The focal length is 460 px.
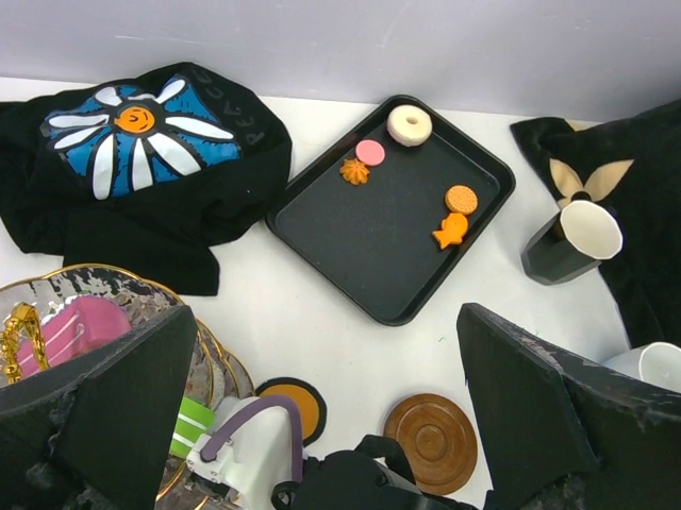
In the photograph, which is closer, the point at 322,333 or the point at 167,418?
the point at 167,418

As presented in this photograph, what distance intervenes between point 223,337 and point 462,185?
41.8 centimetres

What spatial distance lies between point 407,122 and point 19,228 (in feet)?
1.72

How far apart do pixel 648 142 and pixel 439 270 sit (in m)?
0.33

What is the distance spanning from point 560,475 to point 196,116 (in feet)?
1.88

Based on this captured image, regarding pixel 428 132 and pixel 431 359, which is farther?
pixel 428 132

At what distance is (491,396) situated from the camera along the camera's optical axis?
11.9 cm

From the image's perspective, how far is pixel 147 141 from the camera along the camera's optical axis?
1.727 ft

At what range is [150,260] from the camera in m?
0.53

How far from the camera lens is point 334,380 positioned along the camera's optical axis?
1.761 ft

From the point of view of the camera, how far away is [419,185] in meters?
0.69

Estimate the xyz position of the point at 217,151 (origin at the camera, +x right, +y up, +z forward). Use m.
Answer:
(-0.153, 0.129, 0.569)

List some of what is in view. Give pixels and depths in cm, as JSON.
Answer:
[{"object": "black tray", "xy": [384, 255], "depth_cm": 62.3}]

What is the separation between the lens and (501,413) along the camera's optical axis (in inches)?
4.43

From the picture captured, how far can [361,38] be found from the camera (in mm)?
631

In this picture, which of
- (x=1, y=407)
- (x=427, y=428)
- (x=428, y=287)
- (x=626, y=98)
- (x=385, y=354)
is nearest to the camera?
(x=1, y=407)

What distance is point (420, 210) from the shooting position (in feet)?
2.19

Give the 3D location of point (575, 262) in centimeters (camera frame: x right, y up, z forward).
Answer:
(29.0, -1.0, 57.3)
